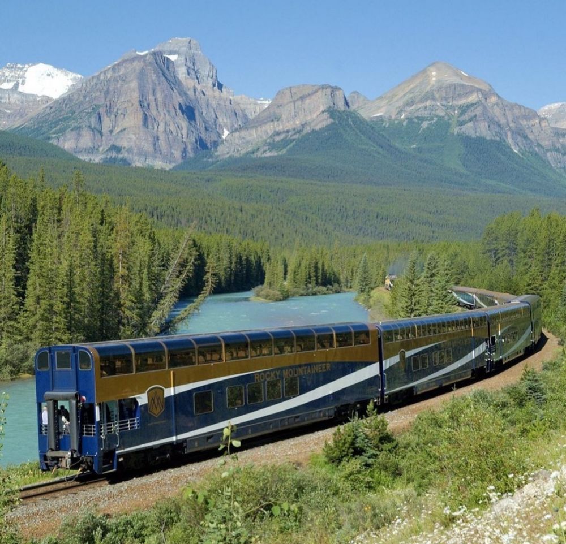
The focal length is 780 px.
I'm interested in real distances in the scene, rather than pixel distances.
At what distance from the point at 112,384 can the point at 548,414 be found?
51.1 feet

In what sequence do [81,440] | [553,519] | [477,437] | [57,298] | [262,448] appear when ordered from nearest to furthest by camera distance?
1. [553,519]
2. [477,437]
3. [81,440]
4. [262,448]
5. [57,298]

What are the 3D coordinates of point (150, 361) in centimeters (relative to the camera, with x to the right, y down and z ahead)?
(-417, 282, 2448)

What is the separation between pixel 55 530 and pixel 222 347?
9.14m

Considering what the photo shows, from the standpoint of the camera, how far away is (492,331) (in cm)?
4897

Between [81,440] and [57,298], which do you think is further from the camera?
[57,298]

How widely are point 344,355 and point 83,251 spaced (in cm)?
5061

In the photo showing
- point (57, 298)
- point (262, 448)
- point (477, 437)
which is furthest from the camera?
point (57, 298)

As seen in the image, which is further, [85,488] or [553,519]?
[85,488]

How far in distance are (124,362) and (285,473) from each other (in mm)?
5919

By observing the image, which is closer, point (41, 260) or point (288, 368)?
point (288, 368)

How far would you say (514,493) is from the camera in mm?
15578

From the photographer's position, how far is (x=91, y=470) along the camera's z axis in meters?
23.8

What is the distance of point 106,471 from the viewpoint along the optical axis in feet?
76.3

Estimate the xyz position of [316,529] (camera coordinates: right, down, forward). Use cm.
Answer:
(74, 580, 1750)

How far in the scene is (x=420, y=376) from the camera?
39.2 meters

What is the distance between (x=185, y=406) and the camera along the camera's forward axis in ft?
84.1

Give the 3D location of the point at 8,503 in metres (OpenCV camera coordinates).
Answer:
(-5.89, 4.98, 16.73)

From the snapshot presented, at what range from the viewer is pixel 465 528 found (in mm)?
13391

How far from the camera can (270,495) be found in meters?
20.3

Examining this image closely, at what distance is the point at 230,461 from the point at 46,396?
263 inches

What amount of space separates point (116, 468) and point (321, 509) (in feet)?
22.9

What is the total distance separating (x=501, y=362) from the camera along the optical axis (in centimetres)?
5138
